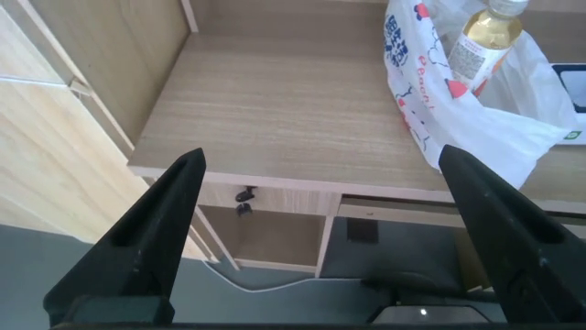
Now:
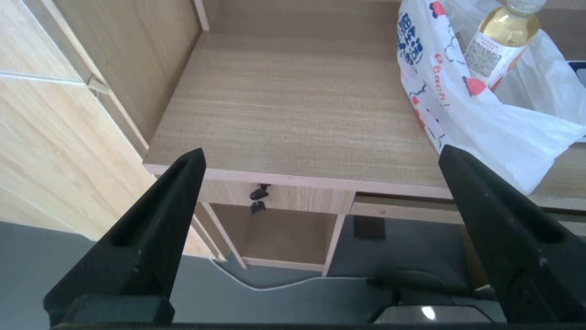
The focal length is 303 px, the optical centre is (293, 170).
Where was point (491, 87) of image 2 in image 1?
[475, 89]
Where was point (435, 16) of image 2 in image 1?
[419, 19]
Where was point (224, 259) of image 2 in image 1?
[217, 261]
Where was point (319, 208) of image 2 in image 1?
[306, 210]
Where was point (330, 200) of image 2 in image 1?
[317, 202]
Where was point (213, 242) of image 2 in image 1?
[205, 244]
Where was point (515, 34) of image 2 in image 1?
[497, 37]
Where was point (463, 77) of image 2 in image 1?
[445, 79]
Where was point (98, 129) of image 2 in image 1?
[82, 131]
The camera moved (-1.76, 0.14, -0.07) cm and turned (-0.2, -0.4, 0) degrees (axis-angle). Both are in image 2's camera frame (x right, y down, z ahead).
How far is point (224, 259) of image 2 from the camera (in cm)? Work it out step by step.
Match in image 1: (217, 261)
Lens distortion: small
With the camera's turn undone = (217, 261) rotated by (0.2, 0.4, 0) degrees = (219, 260)
Shift in x = 219 − 224 = -5 px, too small to triangulate
Estimated depth ≈ 101.3 cm
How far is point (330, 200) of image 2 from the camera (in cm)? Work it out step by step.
Match in image 1: (317, 202)
Lens distortion: small
With the camera's turn undone = (317, 202) rotated by (0.2, 0.4, 0) degrees = (319, 201)
Shift in x = 319 − 330 = -11 px
Pixels from centre = 319 − 293 = 26 px
Depth = (focal length × move right − pixels from centre × move ahead) / shift = (303 × (-1.76) − 26 × (-0.07)) / (-11) = (-533.28 − (-1.82)) / (-11) = -531.46 / (-11) = 48.3 cm
